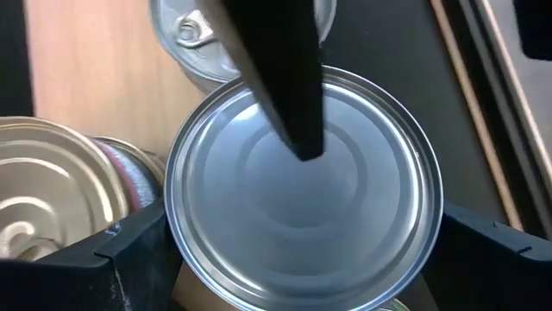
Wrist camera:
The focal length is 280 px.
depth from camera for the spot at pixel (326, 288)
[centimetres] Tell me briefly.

Estimated at 7.8 centimetres.

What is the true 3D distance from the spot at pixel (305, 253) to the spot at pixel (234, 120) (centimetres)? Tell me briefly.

Best guess: 4.6 centimetres.

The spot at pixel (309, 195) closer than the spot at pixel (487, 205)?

yes

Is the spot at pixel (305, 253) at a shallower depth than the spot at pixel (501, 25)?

yes

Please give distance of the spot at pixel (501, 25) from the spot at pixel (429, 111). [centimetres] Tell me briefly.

Approximately 9.5 centimetres.

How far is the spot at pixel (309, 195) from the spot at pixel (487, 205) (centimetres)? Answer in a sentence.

I get 22.5 centimetres.

